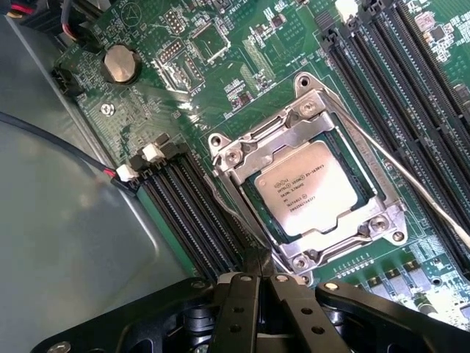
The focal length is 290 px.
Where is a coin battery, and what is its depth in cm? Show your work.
Location: (119, 64)
Opposite edges: (114, 83), (125, 46)
Size in the image = √((125 - 114)² + (83 - 46)²) = 39 px
Real size ≈ 2.2 cm
Depth = focal length · real size / size in the image = 290 · 2.2 / 39 = 16.4 cm
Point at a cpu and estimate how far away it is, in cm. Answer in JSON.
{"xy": [311, 187], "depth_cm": 14.9}
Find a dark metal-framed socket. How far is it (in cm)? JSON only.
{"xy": [233, 156], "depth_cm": 15.8}
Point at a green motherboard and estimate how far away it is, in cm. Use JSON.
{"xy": [183, 88], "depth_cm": 16.2}
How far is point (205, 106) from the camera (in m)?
0.16
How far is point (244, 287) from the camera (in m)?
0.10
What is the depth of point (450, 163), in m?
0.14
